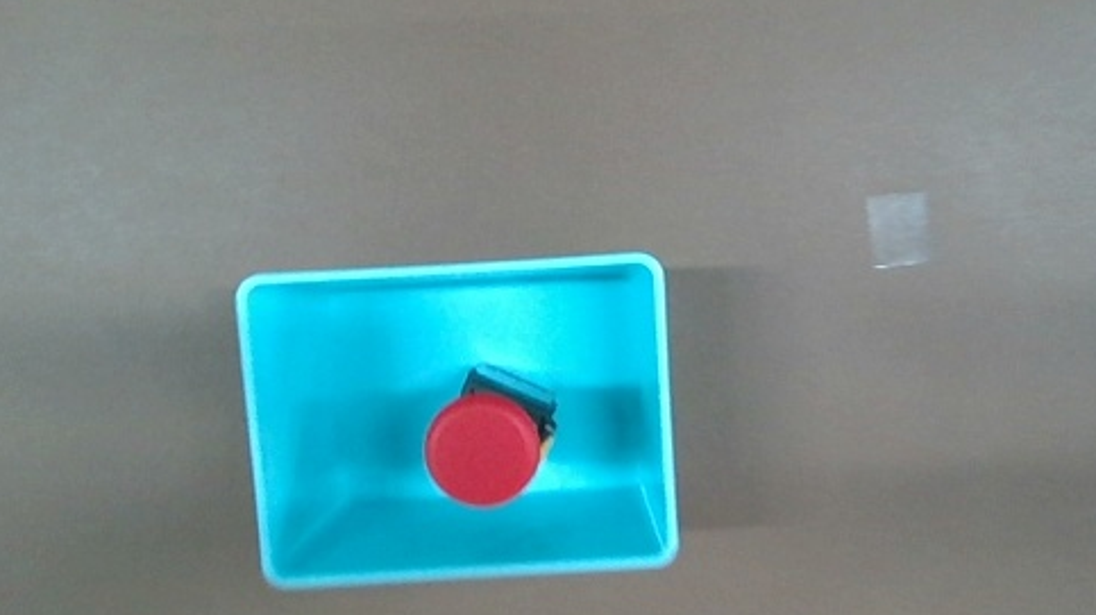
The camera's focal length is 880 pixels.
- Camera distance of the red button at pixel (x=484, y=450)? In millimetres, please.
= 294
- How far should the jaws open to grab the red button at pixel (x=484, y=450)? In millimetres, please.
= 38
